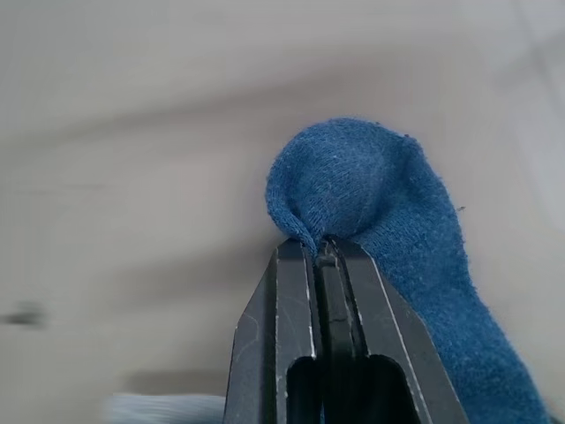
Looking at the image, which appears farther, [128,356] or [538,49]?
[538,49]

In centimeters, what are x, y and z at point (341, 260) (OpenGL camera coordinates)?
(1.4, -1.1, -8.0)

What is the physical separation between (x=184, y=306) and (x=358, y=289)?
58 mm

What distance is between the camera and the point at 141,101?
11.5 centimetres

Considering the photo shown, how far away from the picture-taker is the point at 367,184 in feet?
0.34

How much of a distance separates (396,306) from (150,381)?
0.07 m

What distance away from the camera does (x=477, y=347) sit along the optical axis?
0.306 ft

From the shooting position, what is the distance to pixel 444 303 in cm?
10.0

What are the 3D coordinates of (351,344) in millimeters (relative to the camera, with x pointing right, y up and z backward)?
(13, -23, -62)

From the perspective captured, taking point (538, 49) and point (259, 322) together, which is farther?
point (538, 49)

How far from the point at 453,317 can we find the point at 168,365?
0.08 metres

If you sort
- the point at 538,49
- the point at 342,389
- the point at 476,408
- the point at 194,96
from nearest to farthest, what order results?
the point at 342,389
the point at 476,408
the point at 194,96
the point at 538,49

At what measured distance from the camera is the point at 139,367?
9.7 cm

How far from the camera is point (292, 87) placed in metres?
0.12

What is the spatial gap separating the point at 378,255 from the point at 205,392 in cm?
6.3

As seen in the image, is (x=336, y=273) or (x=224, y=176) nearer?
(x=336, y=273)

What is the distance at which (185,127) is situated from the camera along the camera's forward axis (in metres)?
0.12

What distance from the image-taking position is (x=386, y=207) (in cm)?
10.6

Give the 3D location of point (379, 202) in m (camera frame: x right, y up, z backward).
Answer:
(0.031, 0.003, -0.105)

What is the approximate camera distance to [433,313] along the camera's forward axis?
0.319 feet

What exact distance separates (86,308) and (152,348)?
22 mm

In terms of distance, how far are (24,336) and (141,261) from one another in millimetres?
35

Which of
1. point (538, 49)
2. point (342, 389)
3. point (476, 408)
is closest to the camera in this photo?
point (342, 389)
